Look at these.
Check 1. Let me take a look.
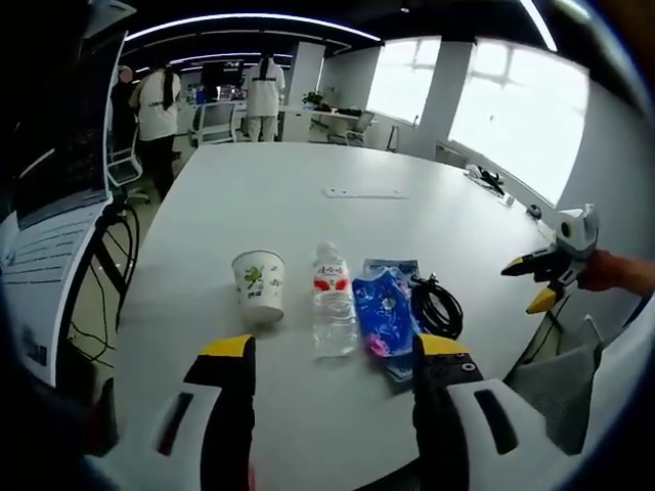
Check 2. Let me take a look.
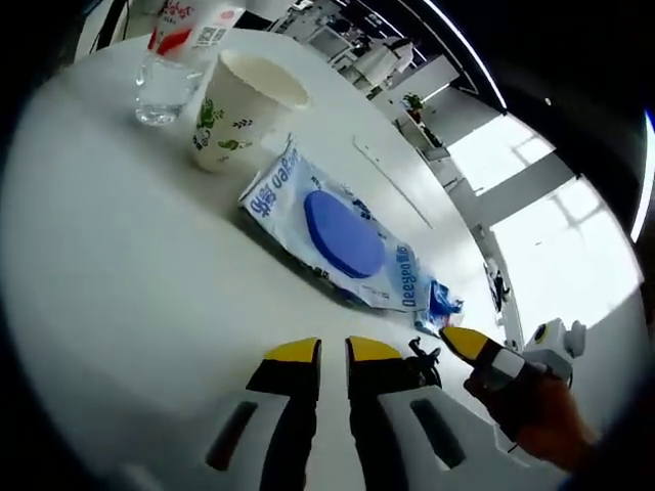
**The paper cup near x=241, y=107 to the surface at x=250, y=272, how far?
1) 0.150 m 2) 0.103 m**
2

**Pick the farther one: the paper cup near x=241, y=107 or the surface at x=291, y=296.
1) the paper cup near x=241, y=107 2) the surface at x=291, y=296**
2

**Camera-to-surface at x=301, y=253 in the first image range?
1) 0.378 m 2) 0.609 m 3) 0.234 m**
1

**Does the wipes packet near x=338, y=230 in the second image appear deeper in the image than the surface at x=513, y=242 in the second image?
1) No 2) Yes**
1

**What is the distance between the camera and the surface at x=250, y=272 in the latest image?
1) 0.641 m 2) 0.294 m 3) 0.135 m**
3

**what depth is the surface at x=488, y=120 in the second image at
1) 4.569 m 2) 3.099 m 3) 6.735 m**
2

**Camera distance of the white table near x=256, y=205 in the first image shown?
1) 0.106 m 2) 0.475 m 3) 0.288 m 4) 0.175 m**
2

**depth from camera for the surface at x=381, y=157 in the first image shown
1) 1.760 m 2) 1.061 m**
2

